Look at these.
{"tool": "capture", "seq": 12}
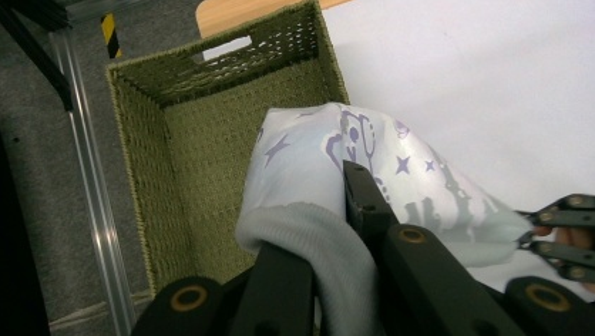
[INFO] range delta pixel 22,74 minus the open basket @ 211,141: 821 mm
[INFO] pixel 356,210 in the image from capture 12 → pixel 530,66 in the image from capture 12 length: 488 mm
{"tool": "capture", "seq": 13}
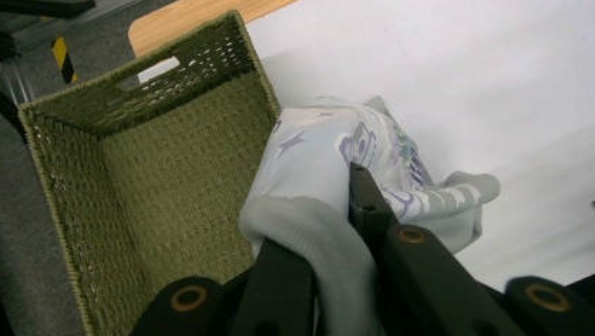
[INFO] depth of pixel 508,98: 410 mm
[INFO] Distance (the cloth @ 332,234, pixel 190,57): 351 mm
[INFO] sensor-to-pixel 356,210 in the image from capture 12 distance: 86 mm
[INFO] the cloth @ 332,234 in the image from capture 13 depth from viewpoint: 73 mm
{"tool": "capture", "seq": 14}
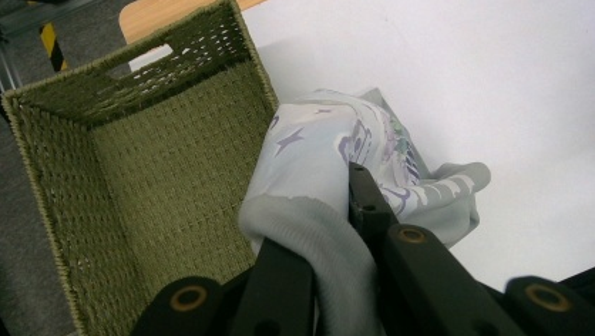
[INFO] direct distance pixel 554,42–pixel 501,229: 261 mm
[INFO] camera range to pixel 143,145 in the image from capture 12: 381 mm
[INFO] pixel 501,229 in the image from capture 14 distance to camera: 389 mm
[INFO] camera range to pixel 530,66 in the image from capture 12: 430 mm
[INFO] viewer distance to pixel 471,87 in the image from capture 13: 416 mm
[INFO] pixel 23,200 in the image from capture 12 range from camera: 1200 mm
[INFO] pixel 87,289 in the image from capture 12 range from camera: 1139 mm
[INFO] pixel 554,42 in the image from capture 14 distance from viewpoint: 407 mm
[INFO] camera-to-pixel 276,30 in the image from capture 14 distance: 427 mm
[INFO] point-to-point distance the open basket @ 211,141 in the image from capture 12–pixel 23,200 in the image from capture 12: 1215 mm
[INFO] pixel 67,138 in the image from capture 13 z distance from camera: 376 mm
